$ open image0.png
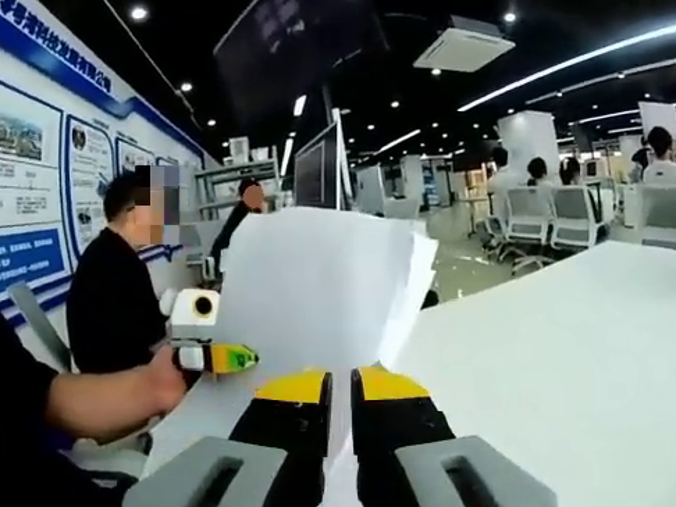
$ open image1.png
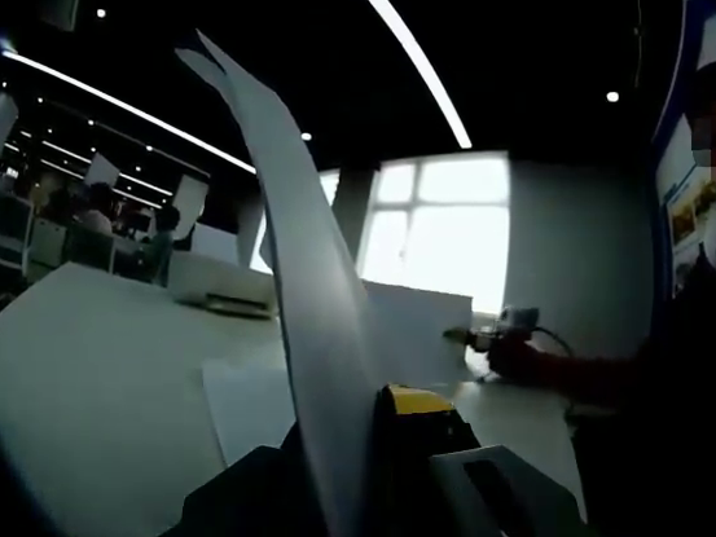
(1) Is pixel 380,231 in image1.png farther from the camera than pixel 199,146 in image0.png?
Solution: no
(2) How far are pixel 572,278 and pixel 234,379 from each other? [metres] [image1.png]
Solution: about 2.64 m
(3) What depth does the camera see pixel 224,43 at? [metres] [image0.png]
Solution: about 0.70 m
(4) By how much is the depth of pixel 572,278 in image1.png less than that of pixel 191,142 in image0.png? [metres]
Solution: 2.35 m
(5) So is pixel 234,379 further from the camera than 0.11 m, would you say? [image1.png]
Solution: yes
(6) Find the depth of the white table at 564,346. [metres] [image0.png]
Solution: about 0.29 m
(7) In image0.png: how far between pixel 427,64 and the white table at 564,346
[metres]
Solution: about 3.46 m
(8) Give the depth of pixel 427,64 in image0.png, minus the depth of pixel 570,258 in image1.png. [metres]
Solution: 0.81 m
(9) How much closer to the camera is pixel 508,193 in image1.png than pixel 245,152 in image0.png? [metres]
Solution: 1.95 m
